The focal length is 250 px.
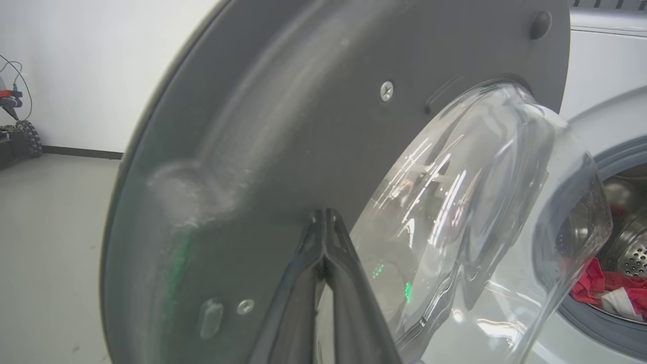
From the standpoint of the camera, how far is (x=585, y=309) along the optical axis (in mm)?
381

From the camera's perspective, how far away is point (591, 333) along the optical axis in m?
0.365

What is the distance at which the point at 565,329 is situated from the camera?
1.250ft

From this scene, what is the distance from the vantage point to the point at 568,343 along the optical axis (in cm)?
37.4

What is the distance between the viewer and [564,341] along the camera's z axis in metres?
0.377
